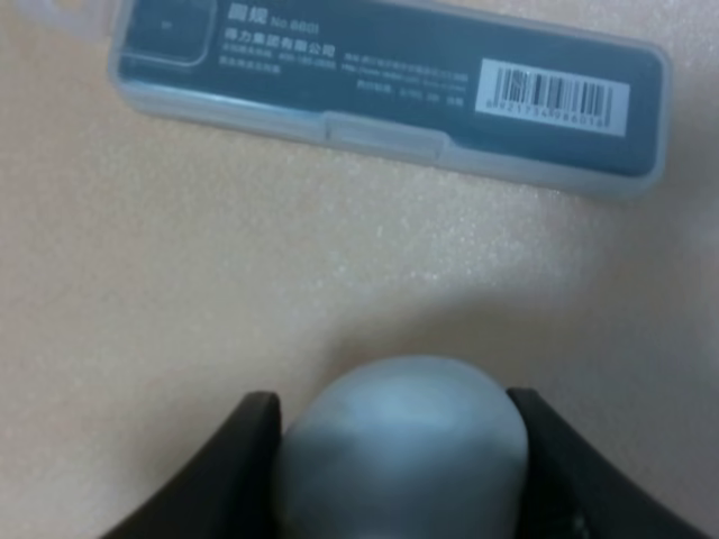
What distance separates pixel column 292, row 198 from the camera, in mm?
168

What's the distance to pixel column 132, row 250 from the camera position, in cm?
16

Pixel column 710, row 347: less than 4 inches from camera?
nope

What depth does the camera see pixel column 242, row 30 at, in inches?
6

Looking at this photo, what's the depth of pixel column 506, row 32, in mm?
165

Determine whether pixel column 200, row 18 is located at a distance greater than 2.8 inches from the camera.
yep

